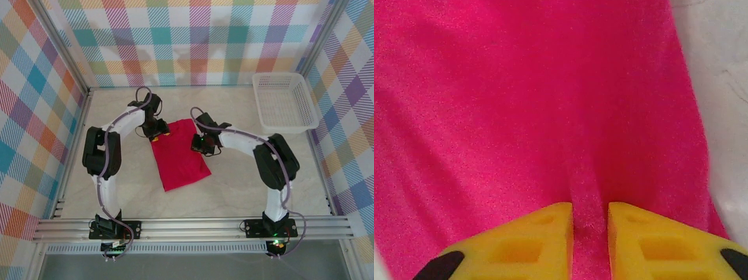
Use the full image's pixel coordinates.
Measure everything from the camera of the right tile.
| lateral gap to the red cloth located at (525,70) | Left: 2.3 cm. |
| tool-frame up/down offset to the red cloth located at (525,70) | Up: 3.3 cm. |
